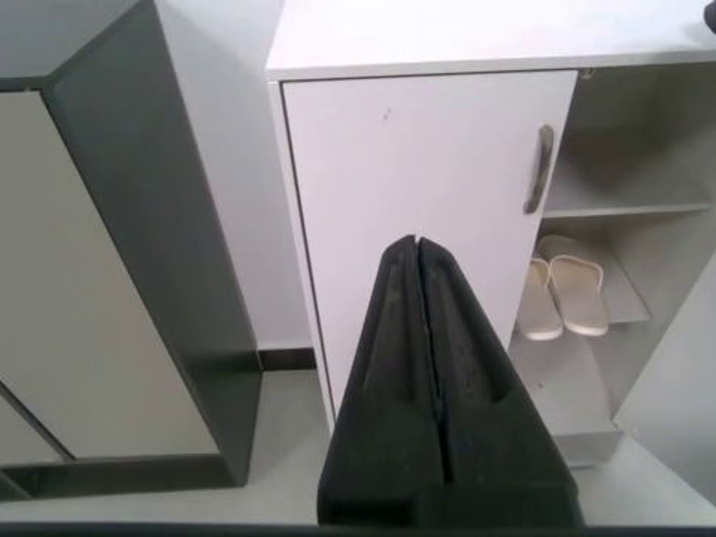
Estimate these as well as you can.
Tell me the distance from the viewpoint to the floor located at 293,448. No need to be exact.
Answer: 105 cm
Please compare pixel 170,425 and pixel 275,399 and say which is nearer to the camera.
Answer: Pixel 170,425
Which is nearer in depth, pixel 642,111 or pixel 431,94?
Answer: Pixel 431,94
